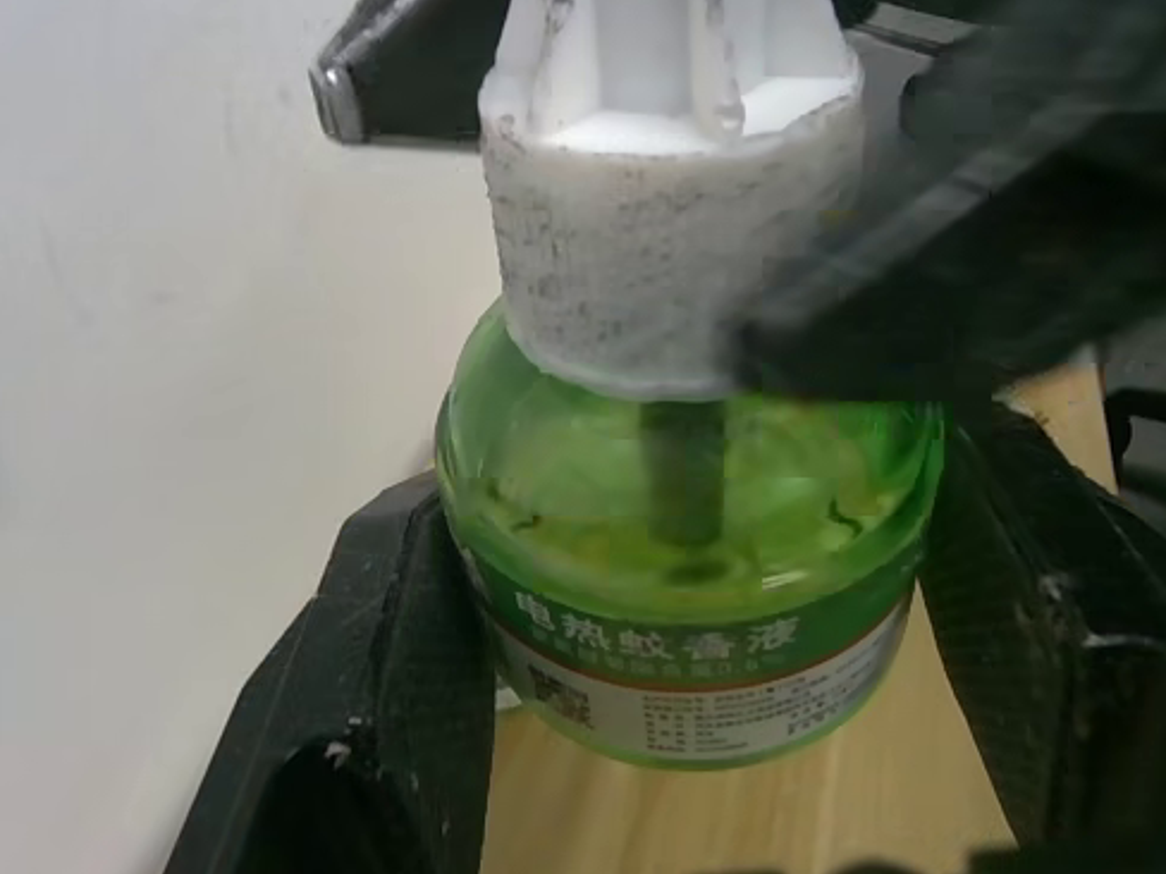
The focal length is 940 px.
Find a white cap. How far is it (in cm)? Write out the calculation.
Pixel: (674, 113)
Edges: (481, 113), (861, 113)
Size in the image = 861 - 481 = 380 px
Real size ≈ 2.4 cm
Depth = focal length × real size / size in the image = 940 × 2.4 / 380 = 5.9 cm
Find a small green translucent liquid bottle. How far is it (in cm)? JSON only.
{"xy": [691, 569], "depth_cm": 6.8}
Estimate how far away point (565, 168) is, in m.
0.057
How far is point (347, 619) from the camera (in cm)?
6.9
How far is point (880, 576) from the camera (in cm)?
7.2
